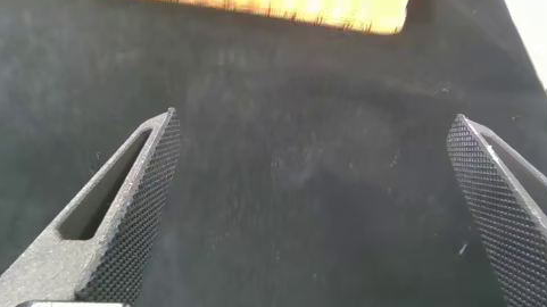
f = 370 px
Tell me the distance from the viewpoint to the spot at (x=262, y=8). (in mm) 418 mm
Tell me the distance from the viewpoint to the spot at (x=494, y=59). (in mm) 404 mm
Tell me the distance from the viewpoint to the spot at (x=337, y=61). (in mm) 384 mm
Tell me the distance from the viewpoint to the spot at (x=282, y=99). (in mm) 350 mm
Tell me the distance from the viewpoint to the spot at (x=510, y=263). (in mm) 95 mm
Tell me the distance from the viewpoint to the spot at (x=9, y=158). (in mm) 300 mm
